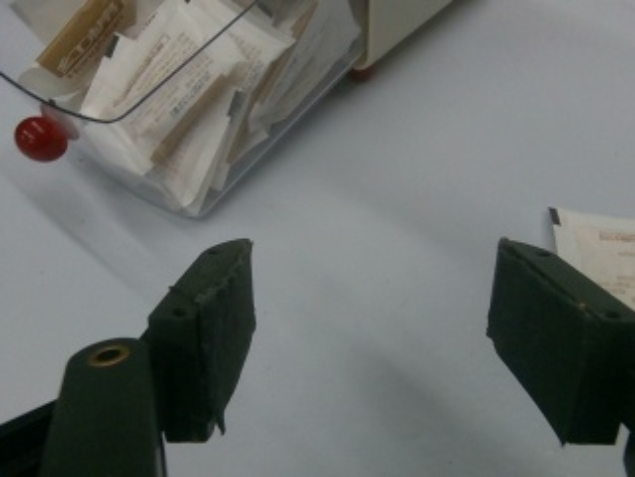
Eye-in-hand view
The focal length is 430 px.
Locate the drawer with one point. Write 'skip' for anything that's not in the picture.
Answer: 145,189
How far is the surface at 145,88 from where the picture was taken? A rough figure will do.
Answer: About 0.17 m from the camera.
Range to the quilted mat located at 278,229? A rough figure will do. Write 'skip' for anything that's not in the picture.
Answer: skip
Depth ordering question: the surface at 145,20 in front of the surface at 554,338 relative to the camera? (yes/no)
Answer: no
